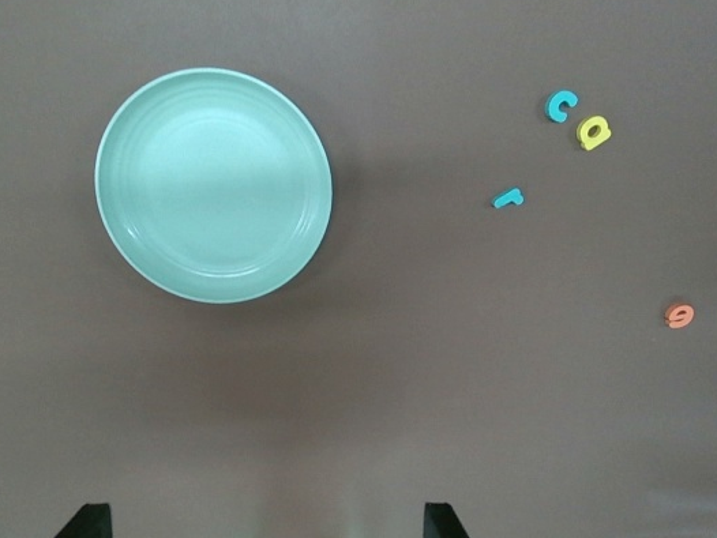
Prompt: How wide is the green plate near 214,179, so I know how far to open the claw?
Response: Just about 19.6 cm.

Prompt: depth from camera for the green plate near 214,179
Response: That's 46.0 cm.

